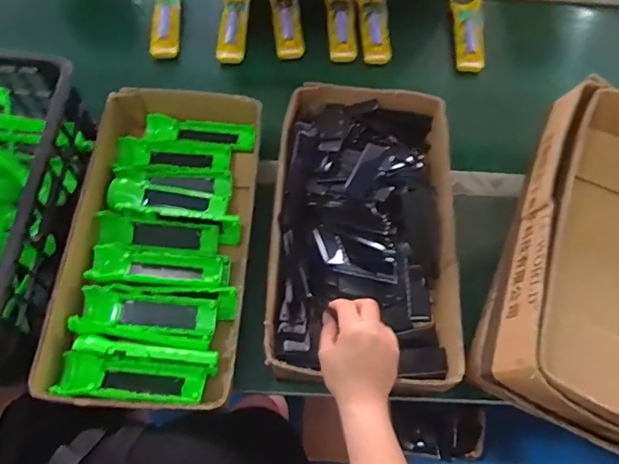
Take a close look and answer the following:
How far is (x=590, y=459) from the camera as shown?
1.285 meters

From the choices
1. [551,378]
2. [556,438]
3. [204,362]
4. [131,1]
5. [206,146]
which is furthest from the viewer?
[556,438]

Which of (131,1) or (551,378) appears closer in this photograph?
(551,378)

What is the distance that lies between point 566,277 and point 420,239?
18.8 centimetres

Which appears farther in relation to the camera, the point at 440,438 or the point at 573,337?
the point at 440,438

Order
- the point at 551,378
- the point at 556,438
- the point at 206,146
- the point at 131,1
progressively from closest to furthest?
the point at 551,378
the point at 206,146
the point at 131,1
the point at 556,438

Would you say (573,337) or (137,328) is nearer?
(573,337)

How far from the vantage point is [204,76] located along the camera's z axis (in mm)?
848

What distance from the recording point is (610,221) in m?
0.648

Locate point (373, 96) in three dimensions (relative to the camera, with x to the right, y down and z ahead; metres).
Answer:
(0.095, -0.203, 0.745)

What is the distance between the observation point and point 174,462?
1.453 ft

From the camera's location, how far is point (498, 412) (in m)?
1.456

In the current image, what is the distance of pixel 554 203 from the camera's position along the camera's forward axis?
56.9cm

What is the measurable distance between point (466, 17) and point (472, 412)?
890 mm

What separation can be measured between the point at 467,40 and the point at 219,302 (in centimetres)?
62.3

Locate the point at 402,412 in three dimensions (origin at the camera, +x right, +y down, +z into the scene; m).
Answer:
(0.230, 0.446, 1.232)

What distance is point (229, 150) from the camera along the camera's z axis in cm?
73.8

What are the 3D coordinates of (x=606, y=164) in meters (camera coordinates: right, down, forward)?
(0.403, -0.092, 0.676)

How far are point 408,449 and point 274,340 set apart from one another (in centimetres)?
83.3

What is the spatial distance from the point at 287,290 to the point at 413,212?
0.719 ft

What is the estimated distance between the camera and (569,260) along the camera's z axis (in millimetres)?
618

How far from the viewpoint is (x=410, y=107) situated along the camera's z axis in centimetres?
74.4

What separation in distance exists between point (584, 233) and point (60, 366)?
0.656 metres
